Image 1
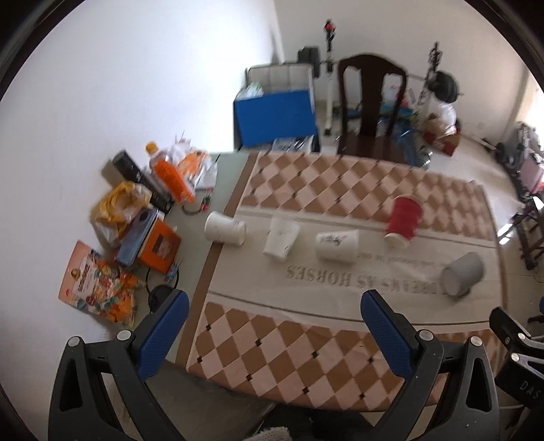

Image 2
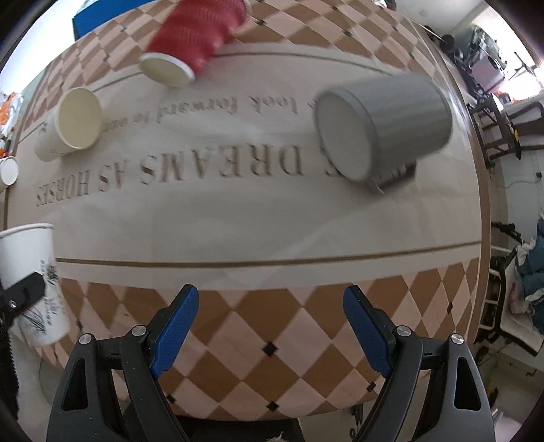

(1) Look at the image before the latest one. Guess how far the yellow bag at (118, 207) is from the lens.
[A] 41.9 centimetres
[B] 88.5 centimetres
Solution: A
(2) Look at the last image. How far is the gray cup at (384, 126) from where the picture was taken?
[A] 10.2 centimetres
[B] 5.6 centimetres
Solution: A
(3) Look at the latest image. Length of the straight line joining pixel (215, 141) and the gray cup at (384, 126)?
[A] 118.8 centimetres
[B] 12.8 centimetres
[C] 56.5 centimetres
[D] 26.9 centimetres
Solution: B
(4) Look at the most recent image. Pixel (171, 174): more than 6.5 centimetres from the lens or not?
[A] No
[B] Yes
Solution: B
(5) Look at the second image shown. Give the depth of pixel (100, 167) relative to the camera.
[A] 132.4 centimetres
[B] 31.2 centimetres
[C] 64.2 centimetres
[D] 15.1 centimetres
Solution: D
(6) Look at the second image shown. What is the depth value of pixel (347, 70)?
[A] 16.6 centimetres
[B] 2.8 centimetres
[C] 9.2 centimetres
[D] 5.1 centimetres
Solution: A
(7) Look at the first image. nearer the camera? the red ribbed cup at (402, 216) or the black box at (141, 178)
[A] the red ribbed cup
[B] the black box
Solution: A
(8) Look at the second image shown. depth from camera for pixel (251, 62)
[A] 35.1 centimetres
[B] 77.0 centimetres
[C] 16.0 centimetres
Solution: C
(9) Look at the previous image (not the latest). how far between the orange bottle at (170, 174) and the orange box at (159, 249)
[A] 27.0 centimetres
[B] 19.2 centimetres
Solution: B
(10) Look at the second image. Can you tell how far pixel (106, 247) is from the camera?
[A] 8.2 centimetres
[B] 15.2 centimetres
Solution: B
